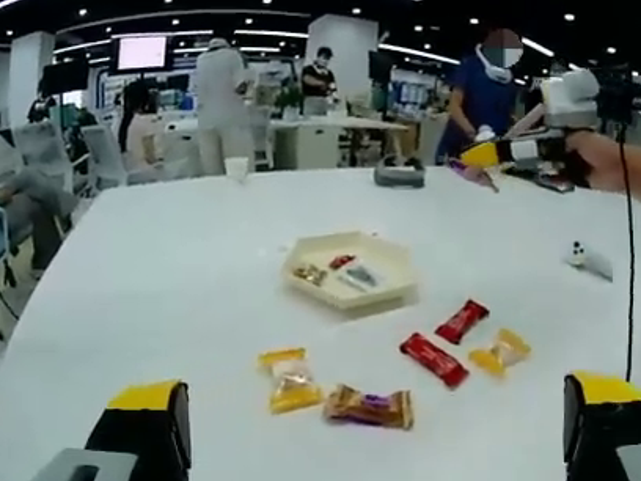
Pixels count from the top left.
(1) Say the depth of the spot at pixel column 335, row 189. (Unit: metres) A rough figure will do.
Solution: 0.98 metres.
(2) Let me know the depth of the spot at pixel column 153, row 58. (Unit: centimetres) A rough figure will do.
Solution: 230 centimetres.
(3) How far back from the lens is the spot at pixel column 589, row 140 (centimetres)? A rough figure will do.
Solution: 29 centimetres.
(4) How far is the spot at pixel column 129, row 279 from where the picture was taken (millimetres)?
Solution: 493 millimetres.
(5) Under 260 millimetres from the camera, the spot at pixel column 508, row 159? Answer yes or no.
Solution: No.
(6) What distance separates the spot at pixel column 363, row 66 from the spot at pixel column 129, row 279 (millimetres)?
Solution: 5930 millimetres.
